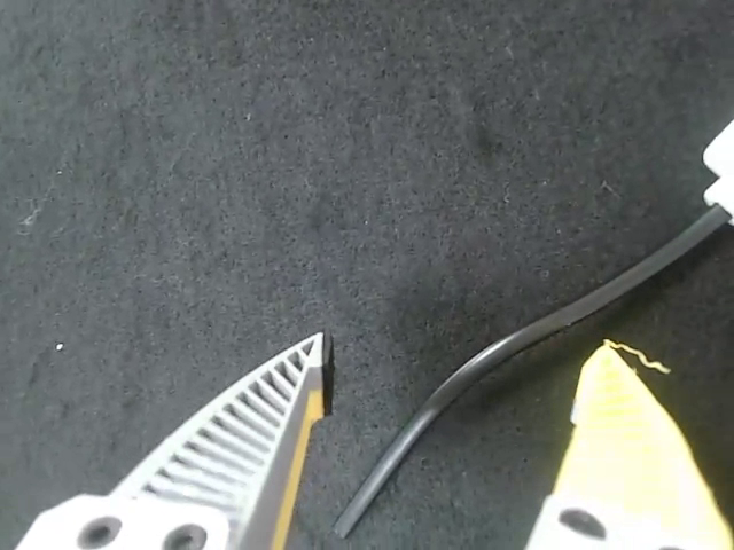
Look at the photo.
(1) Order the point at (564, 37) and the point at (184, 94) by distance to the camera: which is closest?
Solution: the point at (564, 37)
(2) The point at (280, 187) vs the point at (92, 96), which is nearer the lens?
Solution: the point at (280, 187)
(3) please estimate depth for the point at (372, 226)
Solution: approx. 16 cm
